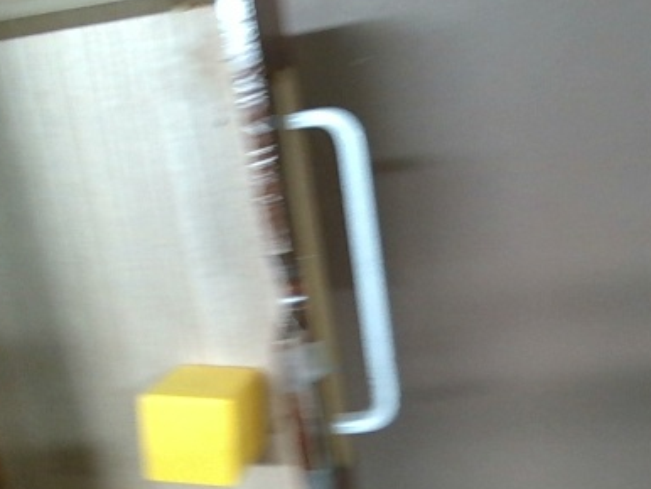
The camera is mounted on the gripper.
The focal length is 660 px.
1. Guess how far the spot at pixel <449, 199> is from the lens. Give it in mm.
About 448 millimeters from the camera.
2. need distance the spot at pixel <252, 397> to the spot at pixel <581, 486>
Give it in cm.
Straight line: 26.6 centimeters.
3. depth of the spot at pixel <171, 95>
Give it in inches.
Maybe 14.3 inches.
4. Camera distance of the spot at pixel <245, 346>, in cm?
Its depth is about 38.0 centimeters.
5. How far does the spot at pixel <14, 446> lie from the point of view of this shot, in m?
Close to 0.423 meters.
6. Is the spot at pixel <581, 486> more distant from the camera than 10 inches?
yes
